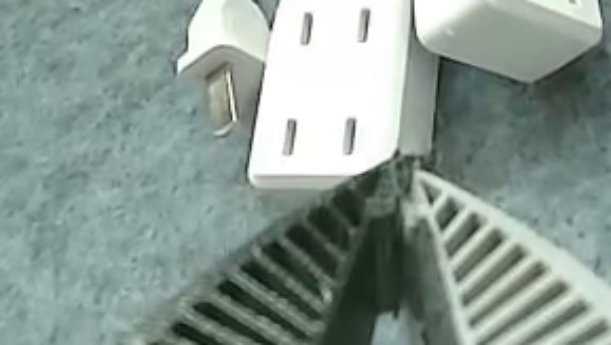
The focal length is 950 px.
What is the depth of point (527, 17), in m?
0.158
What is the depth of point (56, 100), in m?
0.227
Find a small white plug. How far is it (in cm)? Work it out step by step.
Pixel: (229, 30)
Edge pixels: (189, 32), (264, 47)
Size in pixels = √((264 - 189)² + (47 - 32)²) = 76 px
Physical size ≈ 1.5 cm
Depth = focal length · physical size / size in pixels = 950 · 1.5 / 76 = 18.8 cm
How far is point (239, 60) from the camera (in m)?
0.188
